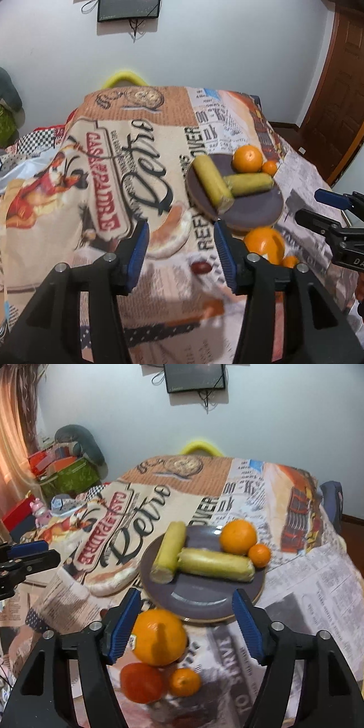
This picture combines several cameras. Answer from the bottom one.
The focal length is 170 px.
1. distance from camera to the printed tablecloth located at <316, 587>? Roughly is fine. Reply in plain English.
Approximately 21 cm.
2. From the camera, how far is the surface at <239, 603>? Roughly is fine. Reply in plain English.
10 cm from the camera.
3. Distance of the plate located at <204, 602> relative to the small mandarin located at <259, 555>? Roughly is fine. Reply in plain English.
Just about 10 cm.
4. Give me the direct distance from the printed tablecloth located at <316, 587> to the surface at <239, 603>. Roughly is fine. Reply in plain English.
My estimate is 21 cm.
